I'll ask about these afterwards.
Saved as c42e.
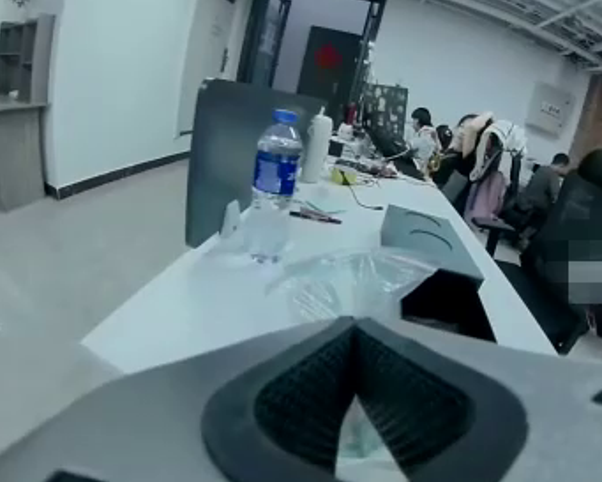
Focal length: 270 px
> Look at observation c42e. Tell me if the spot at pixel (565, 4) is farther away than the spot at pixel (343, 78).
no
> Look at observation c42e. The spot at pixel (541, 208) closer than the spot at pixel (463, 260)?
no
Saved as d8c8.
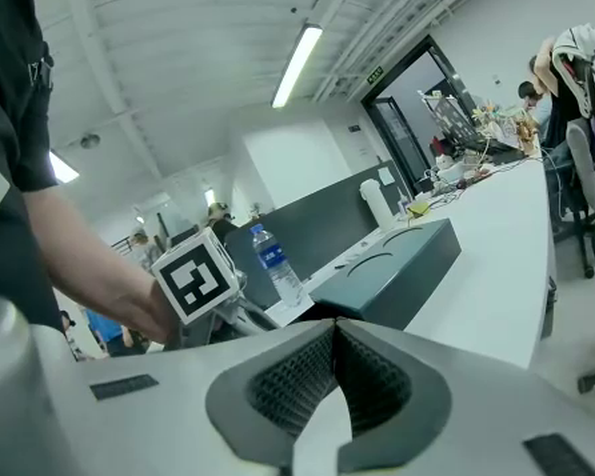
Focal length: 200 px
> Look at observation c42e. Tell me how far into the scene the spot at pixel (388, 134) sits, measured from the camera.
1.23 metres
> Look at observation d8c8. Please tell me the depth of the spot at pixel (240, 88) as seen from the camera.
2.25 metres
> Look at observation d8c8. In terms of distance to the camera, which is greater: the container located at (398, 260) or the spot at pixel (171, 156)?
the spot at pixel (171, 156)
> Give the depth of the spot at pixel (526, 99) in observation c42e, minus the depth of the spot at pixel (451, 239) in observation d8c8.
2.40 metres
